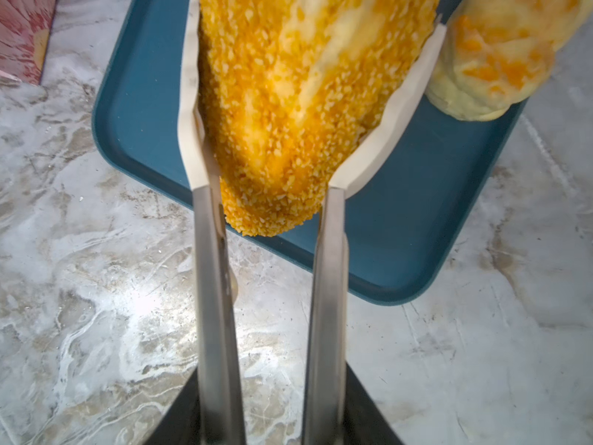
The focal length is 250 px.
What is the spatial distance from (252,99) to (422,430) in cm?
24.4

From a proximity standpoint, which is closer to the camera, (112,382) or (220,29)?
(220,29)

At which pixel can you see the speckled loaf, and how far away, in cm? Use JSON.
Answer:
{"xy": [288, 115], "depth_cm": 8.6}

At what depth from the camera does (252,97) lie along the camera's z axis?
3.32 inches

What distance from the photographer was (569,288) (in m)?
0.197

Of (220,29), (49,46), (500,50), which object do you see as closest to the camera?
(220,29)

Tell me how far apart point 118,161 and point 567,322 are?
344 millimetres

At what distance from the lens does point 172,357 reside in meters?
0.193

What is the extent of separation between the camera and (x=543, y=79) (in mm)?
146

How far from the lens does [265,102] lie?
0.278 ft

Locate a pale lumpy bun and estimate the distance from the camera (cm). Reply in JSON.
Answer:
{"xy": [491, 57], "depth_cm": 13.9}

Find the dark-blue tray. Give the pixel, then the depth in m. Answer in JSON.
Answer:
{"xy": [403, 230], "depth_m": 0.188}

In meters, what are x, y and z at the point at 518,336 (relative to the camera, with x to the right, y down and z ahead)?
(0.158, 0.077, 0.198)

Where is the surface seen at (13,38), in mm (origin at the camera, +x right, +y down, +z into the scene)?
(-200, -122, 156)

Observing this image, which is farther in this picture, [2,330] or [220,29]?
[2,330]

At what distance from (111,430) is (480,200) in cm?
33.5

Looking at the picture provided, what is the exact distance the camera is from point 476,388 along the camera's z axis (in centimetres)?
19.9

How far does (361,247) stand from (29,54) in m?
0.282

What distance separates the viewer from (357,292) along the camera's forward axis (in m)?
0.179

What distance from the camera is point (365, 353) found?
19.6 centimetres
